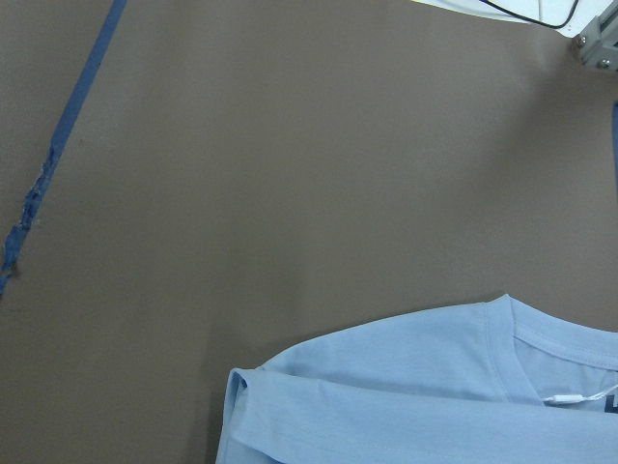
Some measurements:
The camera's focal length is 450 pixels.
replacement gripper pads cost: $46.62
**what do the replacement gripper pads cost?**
$46.62

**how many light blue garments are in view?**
There is one light blue garment.

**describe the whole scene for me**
A plain brownish-grey surface fills most of the view, with a light blue garment folded over at the bottom right and running out of frame. A strip of dark blue tape runs down the left, wrinkled toward its lower end, and a bit more blue shows at the right edge. At the top right there's a grey metal bracket-like part and a dark cable over a white area.

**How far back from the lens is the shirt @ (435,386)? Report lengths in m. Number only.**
0.270

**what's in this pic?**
A light blue garment, partly folded, lies on a brownish-grey surface marked with strips of blue tape.

